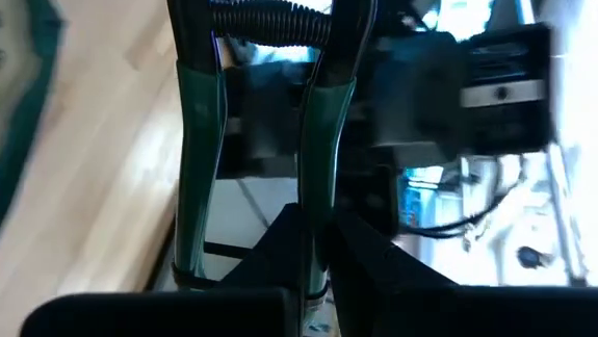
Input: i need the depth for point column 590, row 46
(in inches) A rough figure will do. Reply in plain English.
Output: It's roughly 124in from the lens.
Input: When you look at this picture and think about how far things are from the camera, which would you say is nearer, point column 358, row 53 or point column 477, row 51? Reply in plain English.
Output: That's point column 358, row 53.
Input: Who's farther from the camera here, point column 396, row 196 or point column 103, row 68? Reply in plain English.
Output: It would be point column 103, row 68.
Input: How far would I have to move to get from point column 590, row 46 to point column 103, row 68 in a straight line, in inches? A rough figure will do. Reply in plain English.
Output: Estimated: 163in.
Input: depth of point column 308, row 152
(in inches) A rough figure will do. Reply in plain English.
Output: The camera is 4in from point column 308, row 152.
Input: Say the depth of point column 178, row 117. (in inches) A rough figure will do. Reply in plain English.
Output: About 20in.
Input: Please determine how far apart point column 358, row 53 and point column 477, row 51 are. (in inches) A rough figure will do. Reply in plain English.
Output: approx 4in
